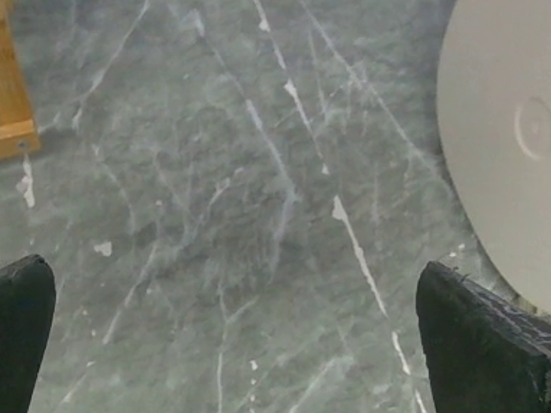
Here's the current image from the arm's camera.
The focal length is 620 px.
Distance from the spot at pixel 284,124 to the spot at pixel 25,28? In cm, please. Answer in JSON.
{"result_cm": 24.3}
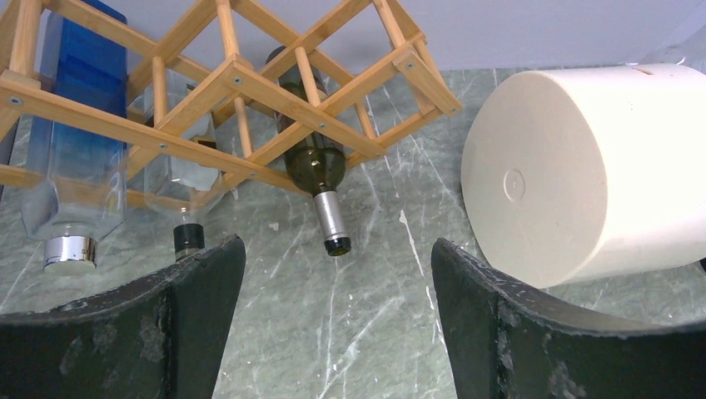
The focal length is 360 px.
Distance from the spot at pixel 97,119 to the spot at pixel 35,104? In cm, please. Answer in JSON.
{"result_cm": 3.8}
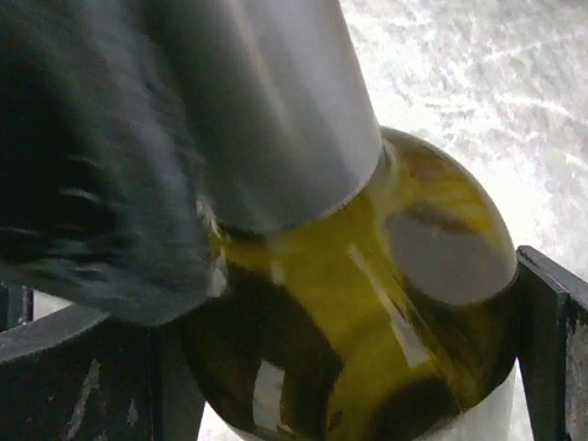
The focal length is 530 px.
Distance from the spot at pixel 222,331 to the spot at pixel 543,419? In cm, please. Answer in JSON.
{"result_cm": 7.4}
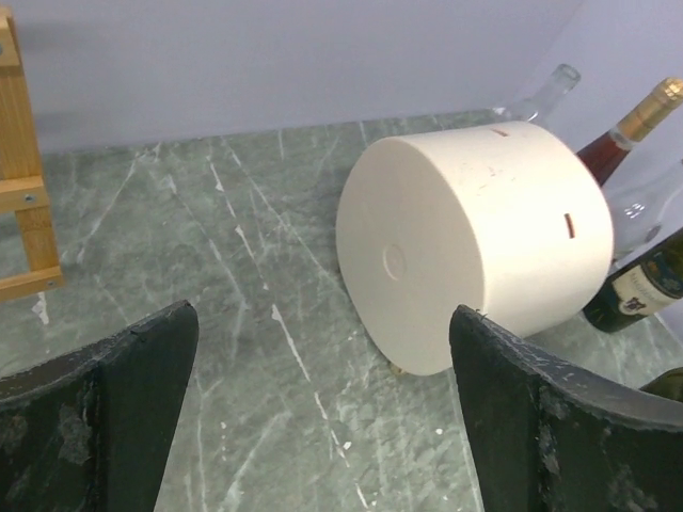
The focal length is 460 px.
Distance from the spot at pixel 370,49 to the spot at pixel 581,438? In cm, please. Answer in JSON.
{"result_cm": 68.1}
